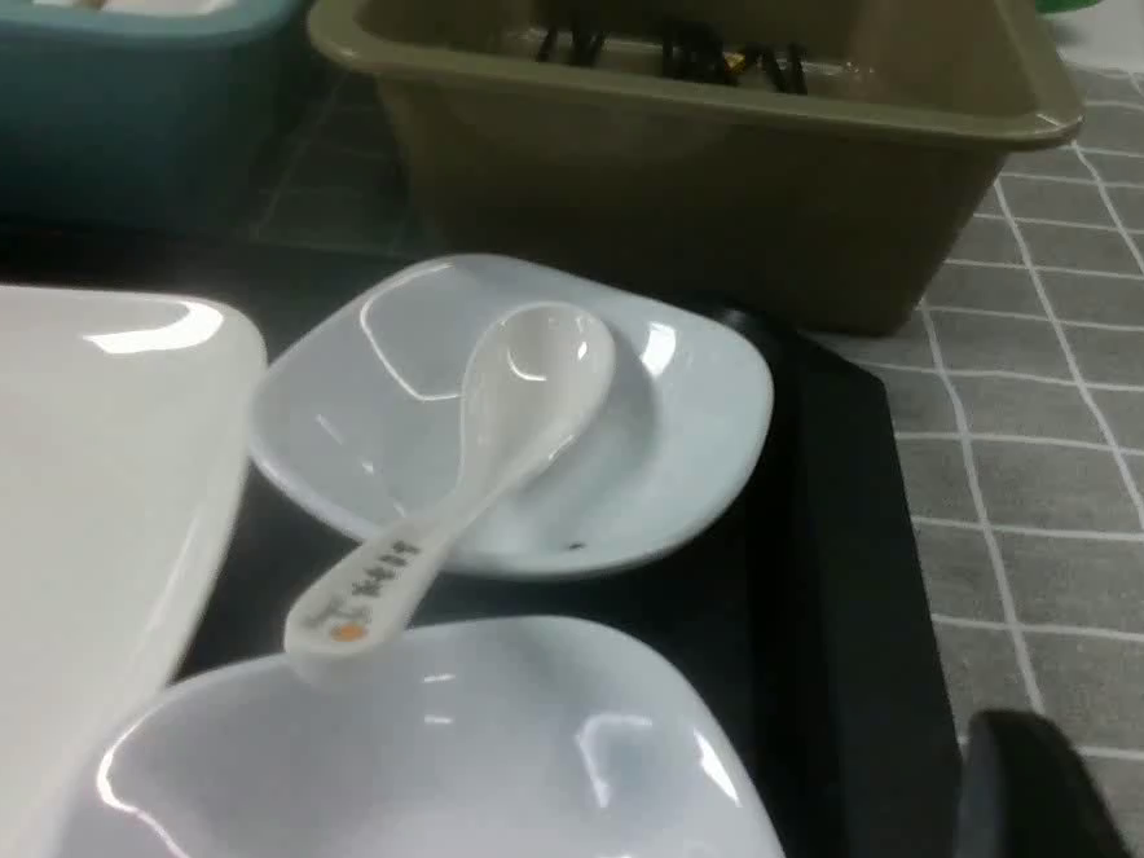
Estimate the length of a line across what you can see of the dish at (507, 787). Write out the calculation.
Physical size ≈ 12.3 cm
Opposite edges: (80, 774), (746, 774)
Size in pixels = 746 − 80 = 666 px
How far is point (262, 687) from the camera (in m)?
0.24
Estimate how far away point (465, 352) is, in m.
0.34
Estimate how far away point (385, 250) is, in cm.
41.6
